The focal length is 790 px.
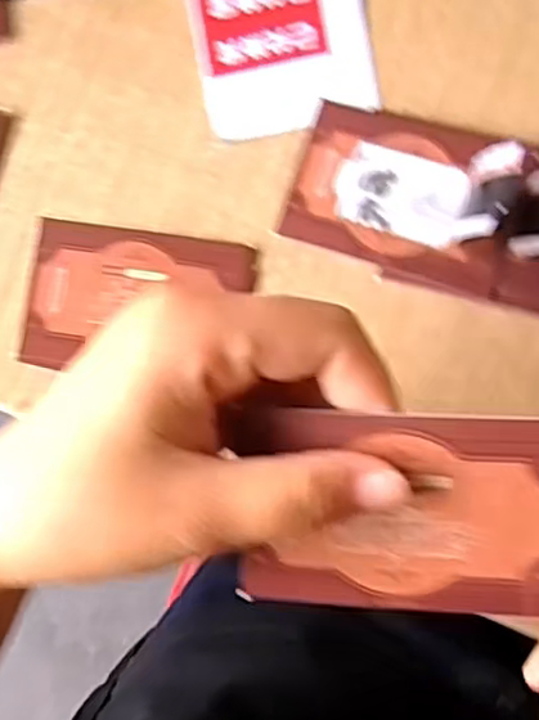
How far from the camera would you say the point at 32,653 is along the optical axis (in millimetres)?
1015

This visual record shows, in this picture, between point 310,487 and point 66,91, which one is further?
point 66,91

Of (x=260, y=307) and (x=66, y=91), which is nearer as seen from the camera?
(x=260, y=307)

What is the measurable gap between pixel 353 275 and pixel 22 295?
0.127 meters

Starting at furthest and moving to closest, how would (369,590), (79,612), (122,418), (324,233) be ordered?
1. (79,612)
2. (324,233)
3. (369,590)
4. (122,418)

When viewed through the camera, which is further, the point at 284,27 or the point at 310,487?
the point at 284,27

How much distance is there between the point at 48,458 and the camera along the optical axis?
0.609 feet

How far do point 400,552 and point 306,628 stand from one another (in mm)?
227

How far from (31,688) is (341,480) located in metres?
0.973

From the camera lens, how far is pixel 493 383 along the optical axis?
0.970 feet

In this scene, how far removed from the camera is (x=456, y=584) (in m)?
0.198

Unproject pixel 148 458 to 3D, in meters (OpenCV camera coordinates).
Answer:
(-0.027, 0.022, 0.178)

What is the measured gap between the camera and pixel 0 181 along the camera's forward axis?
314 mm

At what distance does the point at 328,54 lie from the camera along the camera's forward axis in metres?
0.308

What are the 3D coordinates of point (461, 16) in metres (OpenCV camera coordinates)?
(0.072, -0.128, 0.305)

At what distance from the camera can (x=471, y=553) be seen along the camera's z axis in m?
0.194

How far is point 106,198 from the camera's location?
0.311m

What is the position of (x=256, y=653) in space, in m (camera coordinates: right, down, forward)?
(-0.007, 0.151, 0.401)

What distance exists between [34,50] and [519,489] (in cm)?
25.0

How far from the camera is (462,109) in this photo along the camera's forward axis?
30.4cm

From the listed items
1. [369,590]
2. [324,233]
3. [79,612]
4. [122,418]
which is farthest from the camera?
[79,612]

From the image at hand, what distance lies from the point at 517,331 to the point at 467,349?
0.063ft
